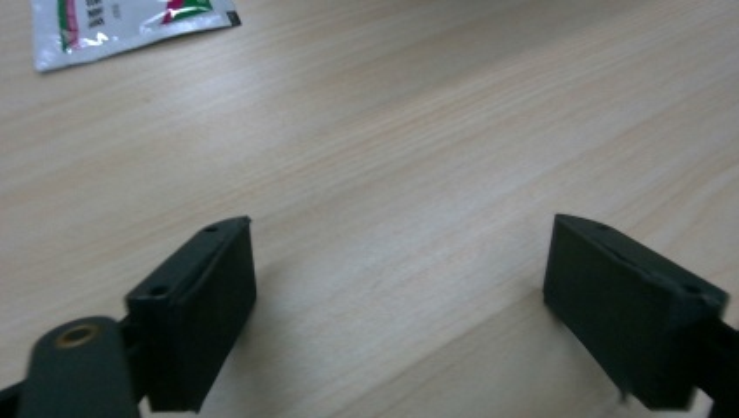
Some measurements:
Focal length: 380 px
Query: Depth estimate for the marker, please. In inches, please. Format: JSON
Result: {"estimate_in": null}
